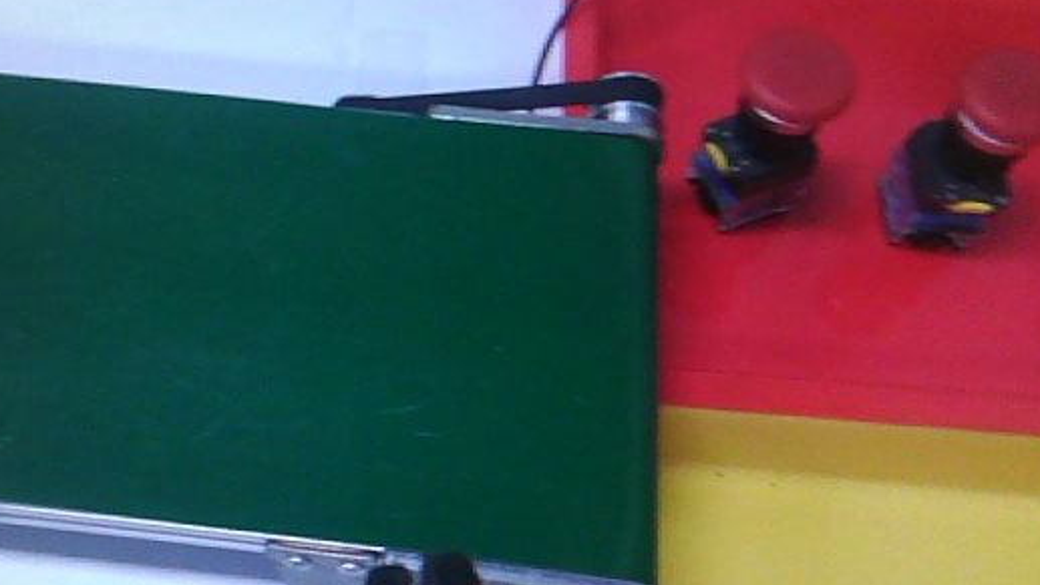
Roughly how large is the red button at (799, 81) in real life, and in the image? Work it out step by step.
Real size ≈ 3.5 cm
Edge pixels: (743, 81), (853, 81)
Size in the image = 853 - 743 = 110 px
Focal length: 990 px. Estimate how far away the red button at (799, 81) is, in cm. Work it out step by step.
Distance = focal length × real size / size in the image = 990 × 3.5 / 110 = 31.5 cm
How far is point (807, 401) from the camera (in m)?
0.334
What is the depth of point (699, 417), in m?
0.338
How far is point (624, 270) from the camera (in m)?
0.311
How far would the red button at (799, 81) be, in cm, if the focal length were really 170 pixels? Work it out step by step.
Distance = focal length × real size / size in the image = 170 × 3.5 / 110 = 5.4 cm
